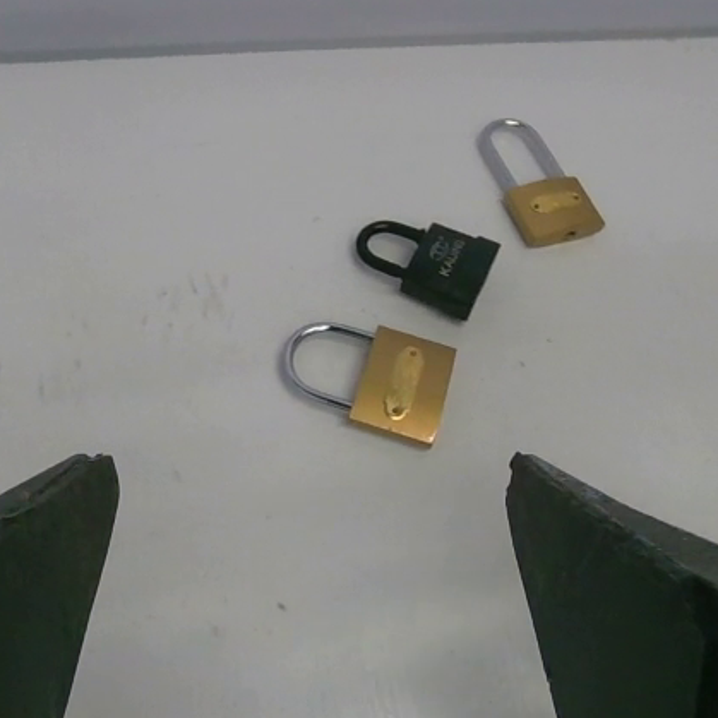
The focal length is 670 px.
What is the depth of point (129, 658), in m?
0.328
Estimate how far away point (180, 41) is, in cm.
54.9
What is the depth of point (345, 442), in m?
0.388
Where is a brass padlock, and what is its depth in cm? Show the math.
Pixel: (406, 370)
Opposite edges: (284, 348), (445, 398)
Apparent size = sqrt((445 - 284)^2 + (398 - 348)^2) = 169 px
Actual size ≈ 9.9 cm
Distance = focal length * actual size / apparent size = 670 * 9.9 / 169 = 39.2 cm
